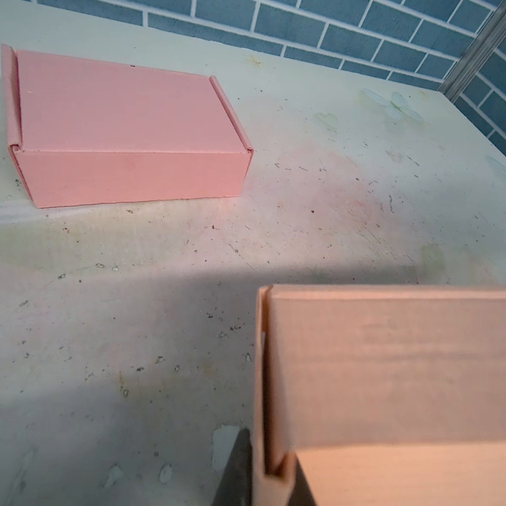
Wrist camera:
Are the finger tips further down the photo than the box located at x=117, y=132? yes
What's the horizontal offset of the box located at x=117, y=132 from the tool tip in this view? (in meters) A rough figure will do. left 0.09m
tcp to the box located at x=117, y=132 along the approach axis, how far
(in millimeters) roughly 148mm
